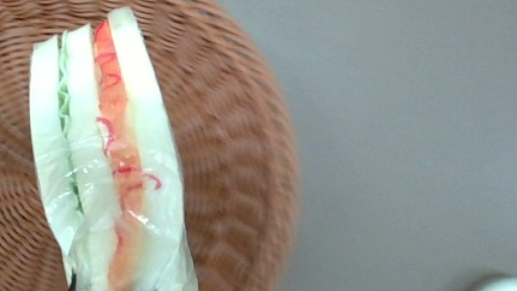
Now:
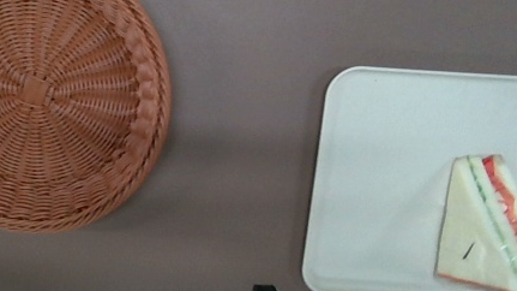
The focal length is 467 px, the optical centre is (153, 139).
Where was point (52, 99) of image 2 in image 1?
hidden
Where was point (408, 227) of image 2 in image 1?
out of view
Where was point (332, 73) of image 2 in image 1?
[480, 275]
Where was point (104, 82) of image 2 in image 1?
hidden
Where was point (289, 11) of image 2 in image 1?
[457, 176]
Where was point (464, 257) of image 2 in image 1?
out of view
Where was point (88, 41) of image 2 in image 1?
hidden
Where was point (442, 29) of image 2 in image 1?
out of view
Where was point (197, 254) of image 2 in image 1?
out of view
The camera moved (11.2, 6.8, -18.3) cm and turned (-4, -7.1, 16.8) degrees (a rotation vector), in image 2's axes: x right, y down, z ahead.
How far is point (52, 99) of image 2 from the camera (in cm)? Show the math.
Same point in image 1: hidden, so can't triangulate
Estimated depth: about 50.8 cm
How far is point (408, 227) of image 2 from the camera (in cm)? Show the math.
Same point in image 1: out of view, so can't triangulate
Estimated depth: about 52.8 cm
